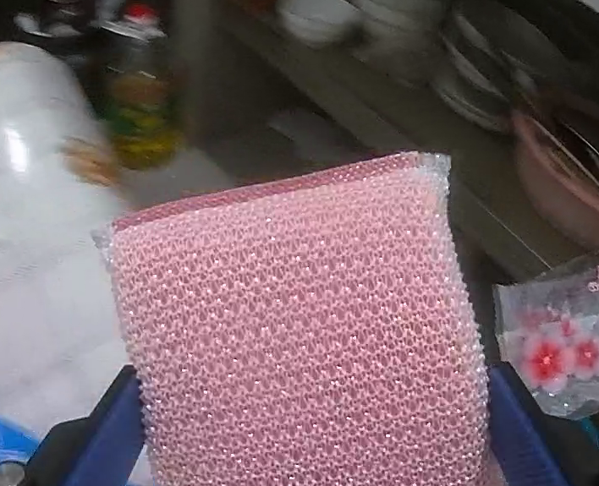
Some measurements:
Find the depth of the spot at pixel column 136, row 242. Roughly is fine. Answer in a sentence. Seen from the camera, the spot at pixel column 136, row 242 lies at a depth of 113 mm.
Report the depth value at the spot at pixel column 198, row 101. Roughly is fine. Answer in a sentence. The image puts the spot at pixel column 198, row 101 at a depth of 1068 mm.
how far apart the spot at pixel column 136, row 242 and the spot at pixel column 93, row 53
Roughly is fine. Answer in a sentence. Measured point to point, the spot at pixel column 136, row 242 and the spot at pixel column 93, row 53 are 1068 mm apart.
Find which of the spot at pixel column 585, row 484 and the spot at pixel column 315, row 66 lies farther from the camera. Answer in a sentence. Looking at the spot at pixel column 585, row 484 and the spot at pixel column 315, row 66, the one further back is the spot at pixel column 315, row 66.
